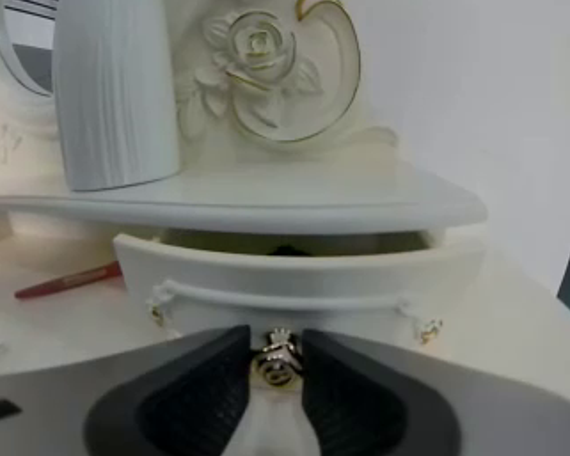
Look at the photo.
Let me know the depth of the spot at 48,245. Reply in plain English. Looks like 0.281 m.
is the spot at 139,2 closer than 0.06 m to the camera no
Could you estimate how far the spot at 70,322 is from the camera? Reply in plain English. Close to 0.165 m.
